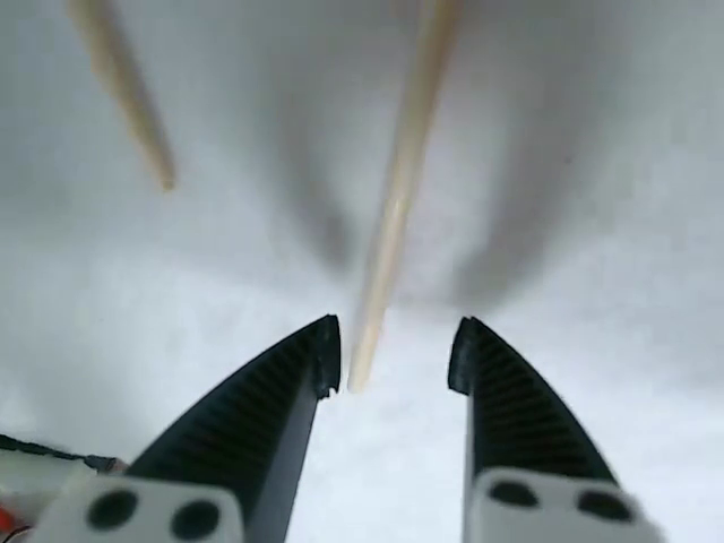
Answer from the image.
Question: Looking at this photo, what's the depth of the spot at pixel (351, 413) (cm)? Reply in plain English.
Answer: Roughly 16.2 centimetres.

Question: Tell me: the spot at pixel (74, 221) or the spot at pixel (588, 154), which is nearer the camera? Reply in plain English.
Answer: It looks like the spot at pixel (588, 154) is nearer.

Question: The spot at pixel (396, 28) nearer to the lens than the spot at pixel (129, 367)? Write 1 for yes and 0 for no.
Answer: 1

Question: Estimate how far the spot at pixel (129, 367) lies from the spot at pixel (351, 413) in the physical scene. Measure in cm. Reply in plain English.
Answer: Close to 7.5 centimetres.

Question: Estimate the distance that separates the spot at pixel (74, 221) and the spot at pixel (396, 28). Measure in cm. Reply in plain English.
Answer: Looks like 9.8 centimetres.

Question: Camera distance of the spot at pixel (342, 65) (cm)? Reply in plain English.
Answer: Looks like 9.5 centimetres.

